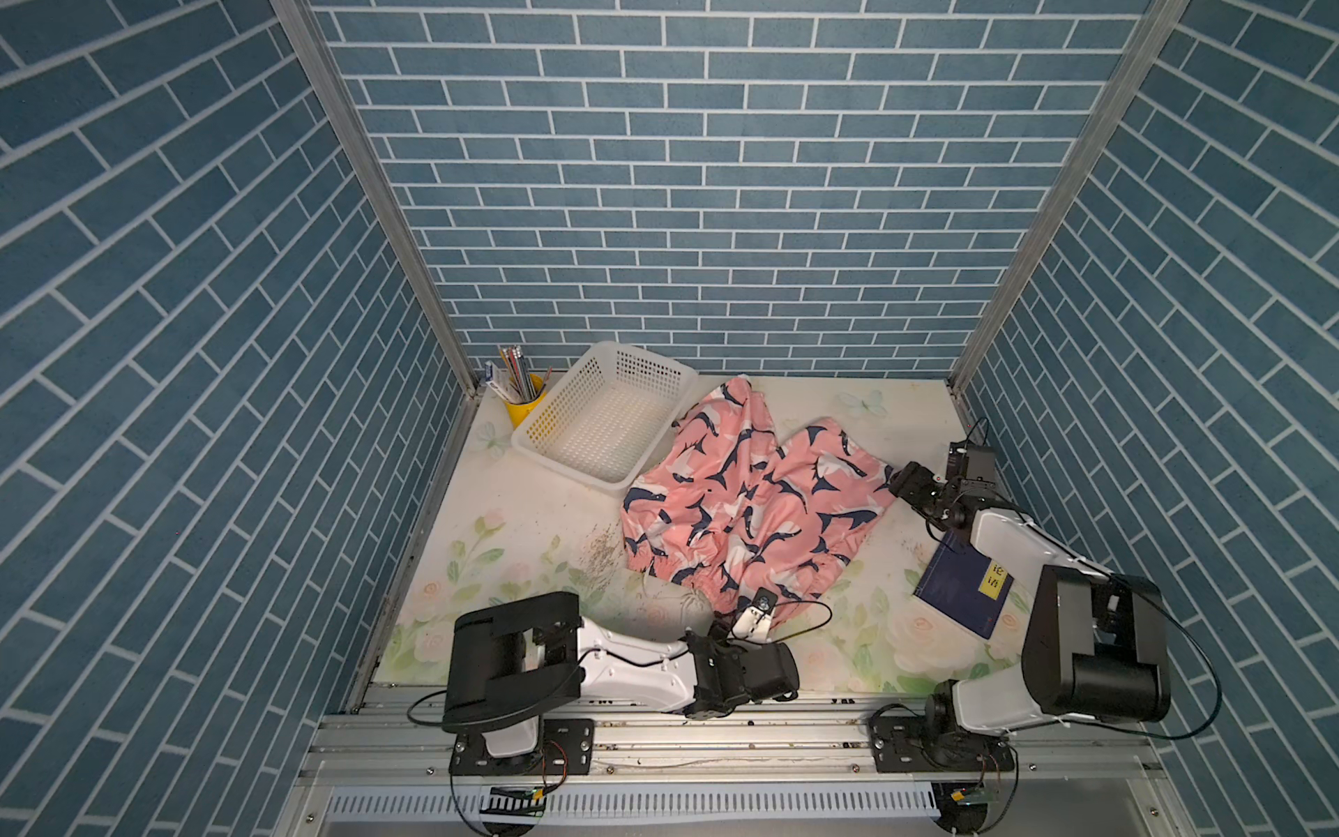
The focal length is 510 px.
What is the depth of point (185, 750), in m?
0.567
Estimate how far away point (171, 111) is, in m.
0.550
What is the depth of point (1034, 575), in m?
0.529
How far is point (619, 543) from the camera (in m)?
0.956
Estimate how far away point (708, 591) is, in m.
0.869
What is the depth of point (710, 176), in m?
0.892
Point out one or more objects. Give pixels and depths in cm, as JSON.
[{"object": "striped pencil bundle", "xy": [525, 387], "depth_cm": 106.9}, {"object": "yellow metal pencil cup", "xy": [517, 411], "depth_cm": 106.4}]
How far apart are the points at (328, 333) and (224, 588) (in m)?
0.379
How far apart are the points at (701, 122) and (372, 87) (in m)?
0.510
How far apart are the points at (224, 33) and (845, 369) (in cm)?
117.2
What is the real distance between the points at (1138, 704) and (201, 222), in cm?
105.9
